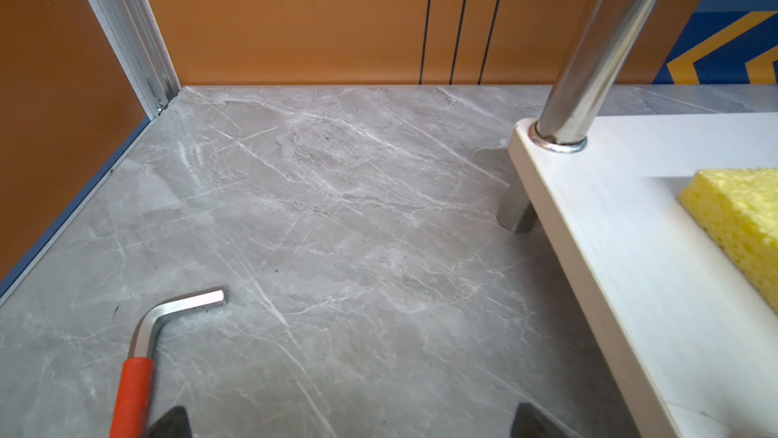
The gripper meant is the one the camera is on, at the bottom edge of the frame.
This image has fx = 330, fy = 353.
Query: The orange-handled hex key at pixel column 131, row 394 left of the gripper? (Y/N)
Result: Y
Query: Forward gap along the gripper's axis between gripper tips and the orange-handled hex key at pixel column 131, row 394?
Result: 4.8 centimeters
